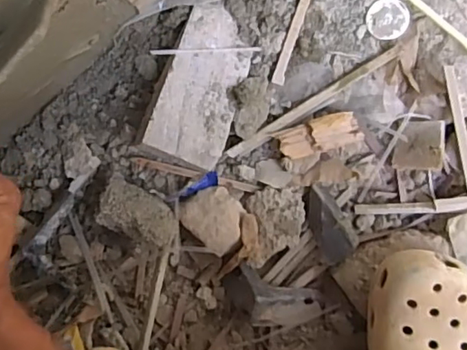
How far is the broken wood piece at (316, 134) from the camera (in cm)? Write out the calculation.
Endpoints: (278, 146), (363, 133)
Physical size ≈ 8.1 cm
Size in the image = sqrt((363 - 278)^2 + (146 - 133)^2) = 86 px
Focal length ≈ 540 px
Distance from the camera = focal length * physical size / size in the image = 540 * 8.1 / 86 = 50.9 cm
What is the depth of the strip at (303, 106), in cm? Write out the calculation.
Endpoints: (229, 159), (401, 47)
Physical size ≈ 19.5 cm
Size in the image = sqrt((401 - 229)^2 + (159 - 47)^2) = 205 px
Distance from the camera = focal length * physical size / size in the image = 540 * 19.5 / 205 = 51.4 cm
